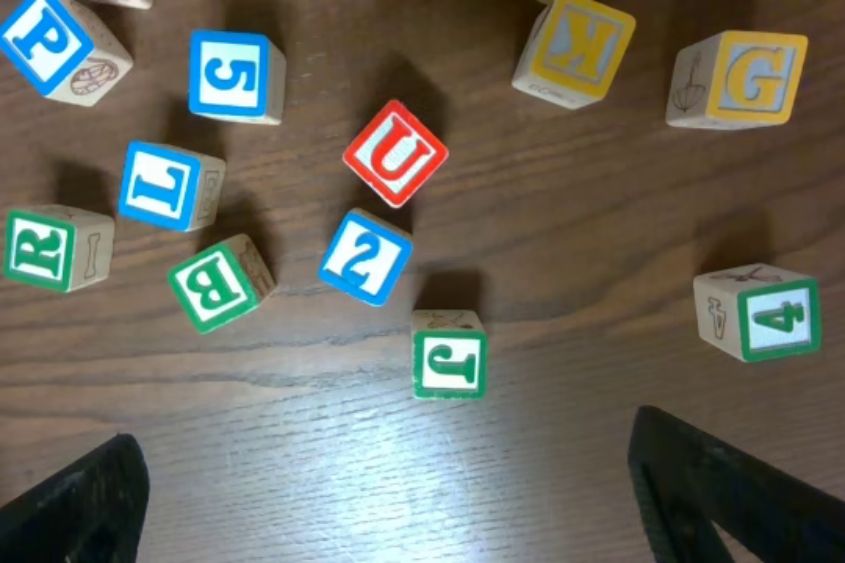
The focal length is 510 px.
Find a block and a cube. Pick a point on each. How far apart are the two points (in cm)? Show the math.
Block: at (756, 299), depth ≈ 19.7 cm
Cube: at (172, 179), depth ≈ 20.0 cm
Gap across the image ≈ 23.4 cm
Depth gap = 20.0 - 19.7 = 0.3 cm
Straight-line distance = sqrt(gap across the image^2 + depth gap^2) = sqrt(23.4^2 + 0.3^2) = 23.4 cm
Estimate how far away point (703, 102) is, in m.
0.187
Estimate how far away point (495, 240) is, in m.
0.228
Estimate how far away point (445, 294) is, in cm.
23.4
